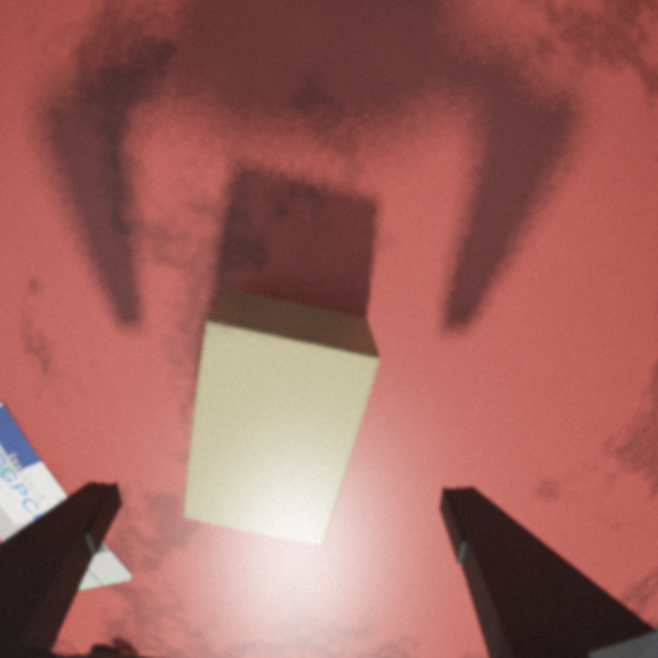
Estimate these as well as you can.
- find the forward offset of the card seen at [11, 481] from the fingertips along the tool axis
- 3.2 centimeters
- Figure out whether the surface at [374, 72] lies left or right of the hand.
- Right
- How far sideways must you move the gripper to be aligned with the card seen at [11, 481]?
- Left by 10.6 centimeters
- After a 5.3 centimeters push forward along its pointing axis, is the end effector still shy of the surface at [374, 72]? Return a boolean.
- False
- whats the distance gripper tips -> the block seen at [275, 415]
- 2.3 centimeters
